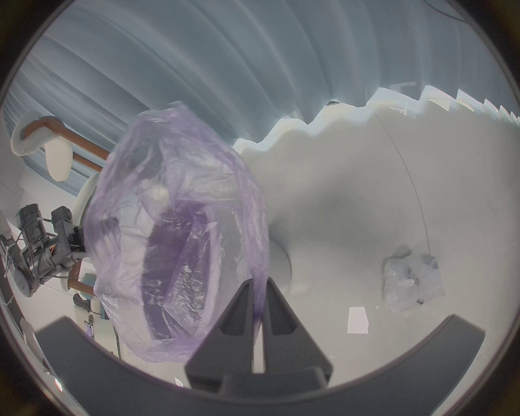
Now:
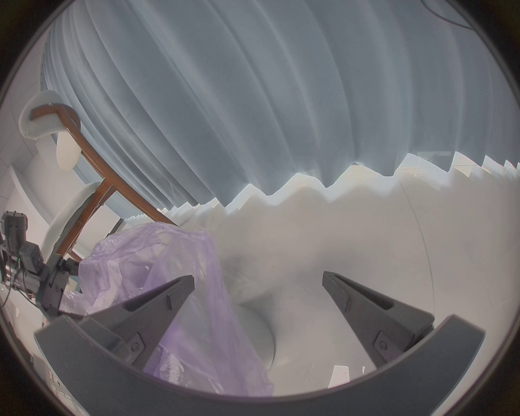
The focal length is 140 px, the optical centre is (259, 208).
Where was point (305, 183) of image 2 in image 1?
[290, 127]
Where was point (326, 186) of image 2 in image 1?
[307, 123]
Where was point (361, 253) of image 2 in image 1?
[347, 171]
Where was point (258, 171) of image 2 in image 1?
[245, 123]
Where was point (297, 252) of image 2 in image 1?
[293, 181]
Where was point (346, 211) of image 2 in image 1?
[329, 142]
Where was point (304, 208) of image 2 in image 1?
[292, 147]
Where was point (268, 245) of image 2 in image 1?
[267, 183]
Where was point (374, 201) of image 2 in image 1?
[352, 130]
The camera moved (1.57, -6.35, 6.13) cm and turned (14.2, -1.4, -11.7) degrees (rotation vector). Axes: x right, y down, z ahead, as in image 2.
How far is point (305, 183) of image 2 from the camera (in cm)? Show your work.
Same point in image 1: (290, 127)
Lens distortion: too large to triangulate
Estimated depth: about 45.5 cm
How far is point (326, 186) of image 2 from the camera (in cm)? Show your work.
Same point in image 1: (307, 123)
Lens distortion: too large to triangulate
Estimated depth: about 38.3 cm
